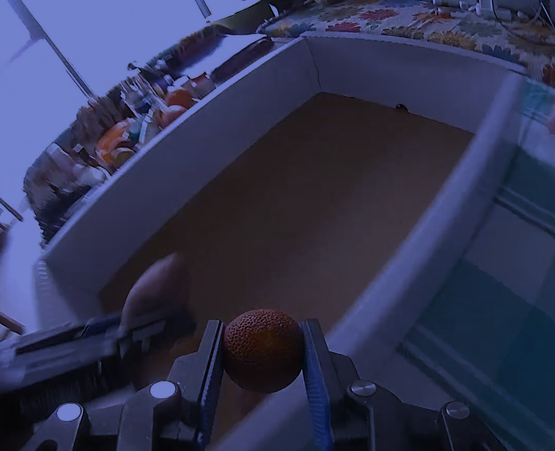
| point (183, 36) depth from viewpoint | 109 centimetres |
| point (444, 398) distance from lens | 18 centimetres |
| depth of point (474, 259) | 23 centimetres |
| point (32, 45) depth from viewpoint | 173 centimetres |
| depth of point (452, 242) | 18 centimetres |
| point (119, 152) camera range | 58 centimetres |
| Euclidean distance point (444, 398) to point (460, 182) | 15 centimetres |
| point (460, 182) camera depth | 16 centimetres |
